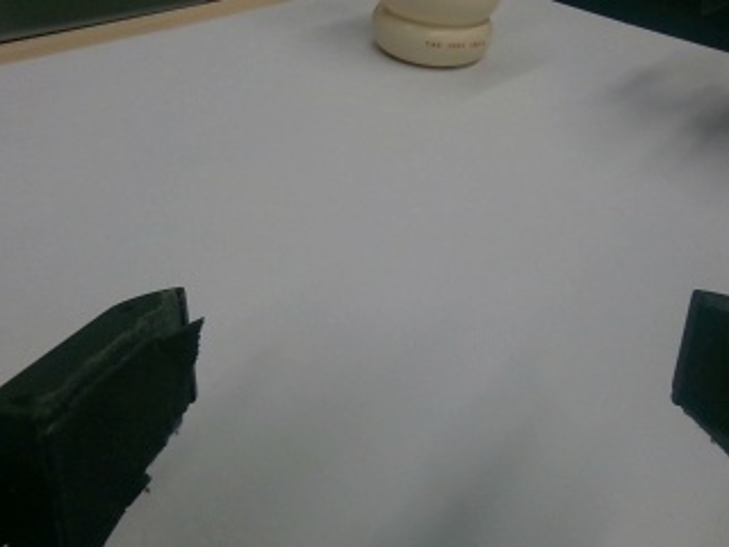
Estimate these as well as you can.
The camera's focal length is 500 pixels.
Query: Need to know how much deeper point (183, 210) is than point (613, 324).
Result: 3.7 centimeters behind.
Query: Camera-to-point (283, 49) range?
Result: It's roughly 40.6 centimeters from the lens.
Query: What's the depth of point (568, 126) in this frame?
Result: Maybe 34.7 centimeters.
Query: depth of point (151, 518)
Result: Somewhere near 15.1 centimeters.
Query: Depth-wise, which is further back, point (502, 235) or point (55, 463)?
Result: Point (502, 235) sits farther back.
